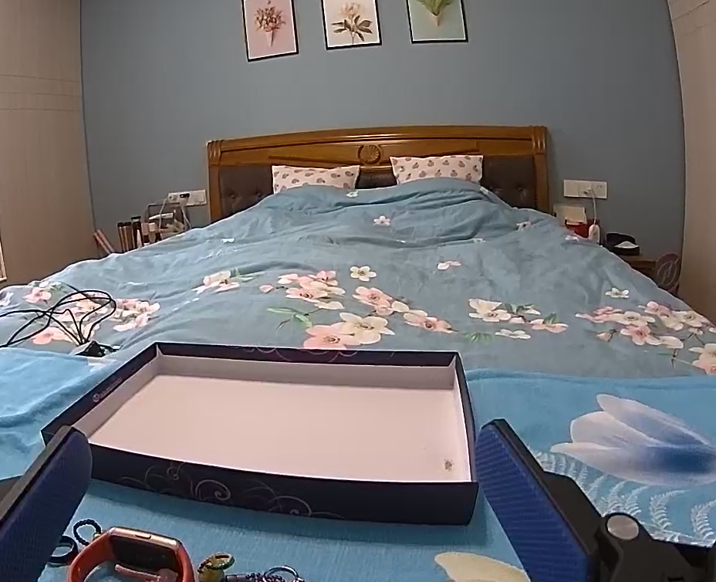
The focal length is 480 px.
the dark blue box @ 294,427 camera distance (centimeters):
36
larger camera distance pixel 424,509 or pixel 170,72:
pixel 170,72
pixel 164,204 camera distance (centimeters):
264
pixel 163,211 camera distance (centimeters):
264
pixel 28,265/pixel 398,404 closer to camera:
pixel 398,404
